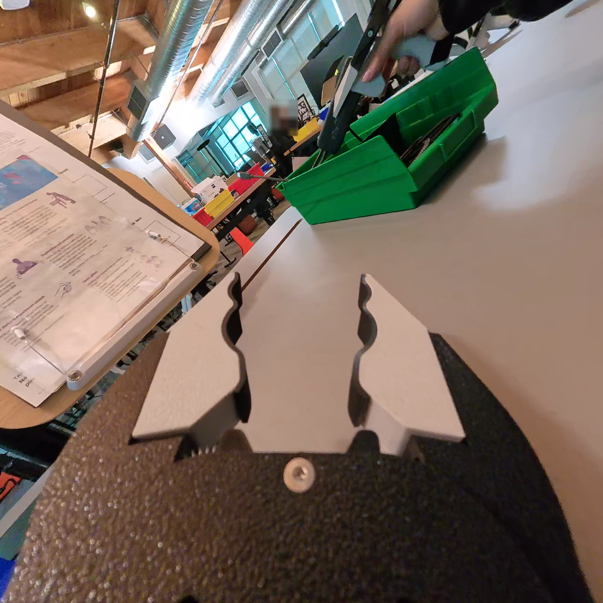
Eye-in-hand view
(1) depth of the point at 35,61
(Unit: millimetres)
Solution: 3105 mm or so.
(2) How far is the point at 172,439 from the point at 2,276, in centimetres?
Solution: Approximately 42.0 cm.
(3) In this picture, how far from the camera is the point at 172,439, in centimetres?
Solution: Maybe 6.0 cm.
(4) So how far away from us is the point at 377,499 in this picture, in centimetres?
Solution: Maybe 4.7 cm.
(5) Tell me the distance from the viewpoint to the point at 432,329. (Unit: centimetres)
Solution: 18.7 cm from the camera.
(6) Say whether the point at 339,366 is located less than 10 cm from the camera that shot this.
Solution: nope
